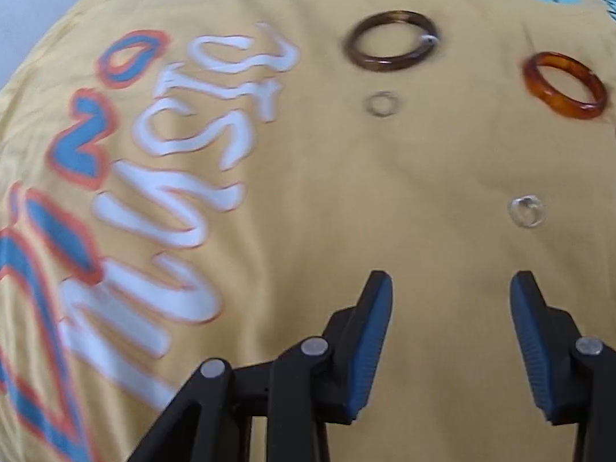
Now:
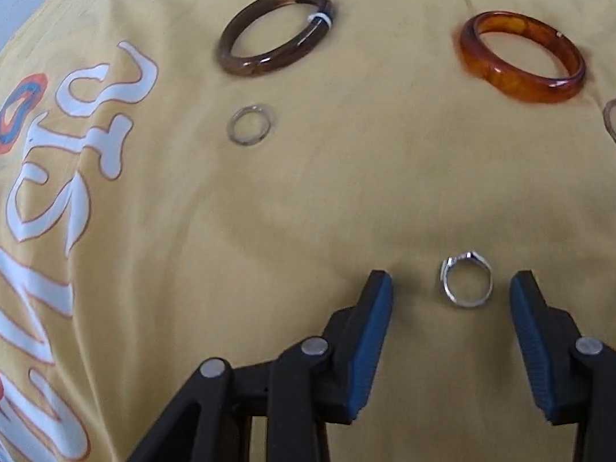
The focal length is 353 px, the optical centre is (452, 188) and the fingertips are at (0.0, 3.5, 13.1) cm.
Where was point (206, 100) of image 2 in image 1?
[343, 80]
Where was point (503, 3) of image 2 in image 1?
[555, 46]
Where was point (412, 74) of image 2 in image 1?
[493, 88]
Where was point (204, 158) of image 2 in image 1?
[349, 120]
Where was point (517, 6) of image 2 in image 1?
[564, 49]
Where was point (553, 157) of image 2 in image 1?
[580, 153]
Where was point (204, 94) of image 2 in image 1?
[341, 76]
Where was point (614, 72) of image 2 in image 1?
out of view
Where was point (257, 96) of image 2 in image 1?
[385, 86]
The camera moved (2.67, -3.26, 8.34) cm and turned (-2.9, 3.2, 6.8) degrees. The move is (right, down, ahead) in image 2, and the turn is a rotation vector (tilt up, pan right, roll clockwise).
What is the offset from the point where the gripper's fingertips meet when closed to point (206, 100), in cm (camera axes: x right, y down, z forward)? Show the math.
Same point in image 1: (343, 80)
Lens distortion: too large to triangulate
Depth by eye ~ 14.4 cm
Right of the camera ~ -12.6 cm
Down from the camera ~ -4.5 cm
From the fingertips = (right, down, depth) - fingertips = (-12.6, -4.5, 14.4) - (0.0, 3.5, 13.1) = (-12.6, -8.0, 1.3) cm
Would the fingertips close on that exact spot? no
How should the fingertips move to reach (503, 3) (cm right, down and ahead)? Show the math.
Same point in image 1: (555, 46)
Lens distortion: too large to triangulate
Depth by eye ~ 21.2 cm
Right of the camera ~ 3.5 cm
Down from the camera ~ -12.4 cm
From the fingertips = (right, down, depth) - fingertips = (3.5, -12.4, 21.2) - (0.0, 3.5, 13.1) = (3.5, -15.9, 8.1) cm
Would the fingertips close on that exact spot? no
